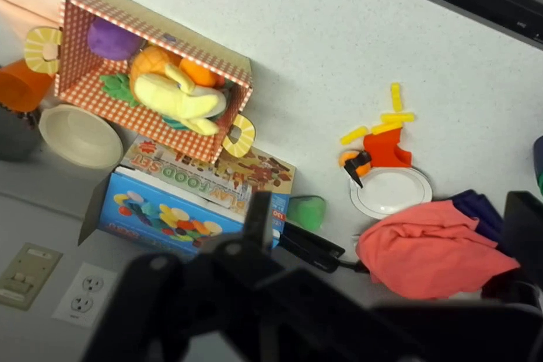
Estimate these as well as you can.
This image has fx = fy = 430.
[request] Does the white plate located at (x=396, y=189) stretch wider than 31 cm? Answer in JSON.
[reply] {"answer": false}
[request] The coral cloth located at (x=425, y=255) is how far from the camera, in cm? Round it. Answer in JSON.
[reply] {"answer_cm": 87}
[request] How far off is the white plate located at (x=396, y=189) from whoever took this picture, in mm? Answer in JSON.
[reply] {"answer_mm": 811}
